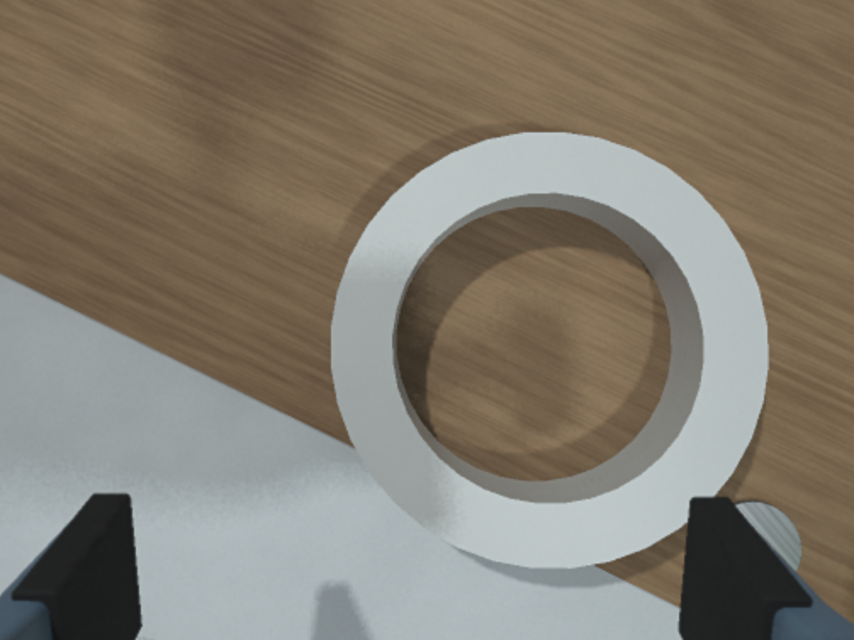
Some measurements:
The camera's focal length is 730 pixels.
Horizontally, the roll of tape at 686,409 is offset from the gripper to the right.
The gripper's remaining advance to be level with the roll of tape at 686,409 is 2 in.
